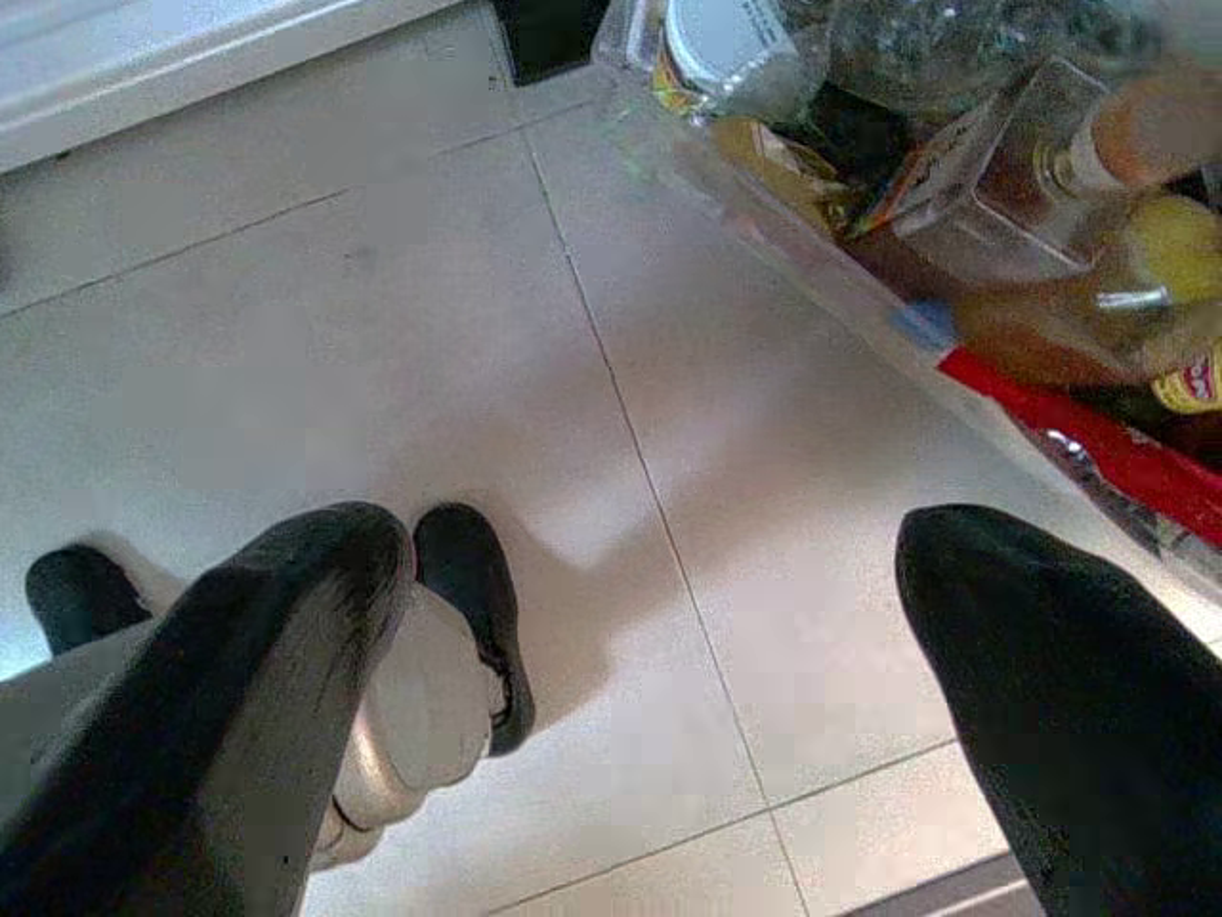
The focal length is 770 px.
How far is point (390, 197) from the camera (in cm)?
63.3
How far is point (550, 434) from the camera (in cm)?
64.9
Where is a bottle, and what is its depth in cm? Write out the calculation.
Pixel: (749, 58)
Endpoints: (659, 62), (827, 62)
Apparent size = 827 - 659 = 168 px
Physical size: about 8.2 cm
Depth = focal length * physical size / apparent size = 770 * 8.2 / 168 = 37.6 cm
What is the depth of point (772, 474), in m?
0.637
